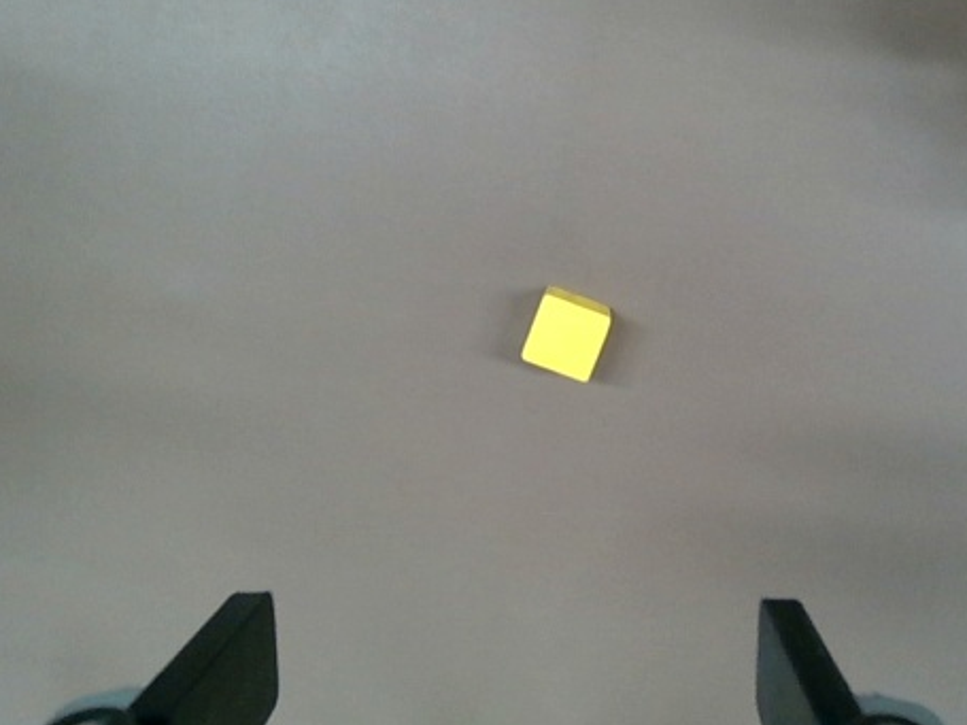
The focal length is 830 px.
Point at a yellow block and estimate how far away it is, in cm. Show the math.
Position in the image: (570, 326)
Edges: (554, 370), (582, 296)
Size in pixels = √((582 - 554)² + (370 - 296)²) = 79 px
Actual size ≈ 5.4 cm
Depth = focal length × actual size / size in pixels = 830 × 5.4 / 79 = 56.7 cm
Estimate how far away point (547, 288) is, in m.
0.613
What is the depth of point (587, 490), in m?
0.639
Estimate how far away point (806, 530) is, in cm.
63.6
